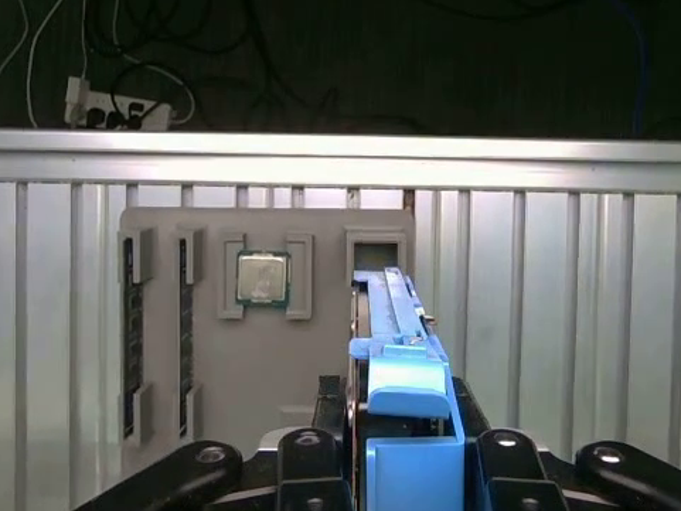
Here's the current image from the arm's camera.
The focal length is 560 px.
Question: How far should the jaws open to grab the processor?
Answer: Maybe 3.6cm.

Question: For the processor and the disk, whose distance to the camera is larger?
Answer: The processor is the farther one.

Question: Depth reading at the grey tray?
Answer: 39.3cm, roughly.

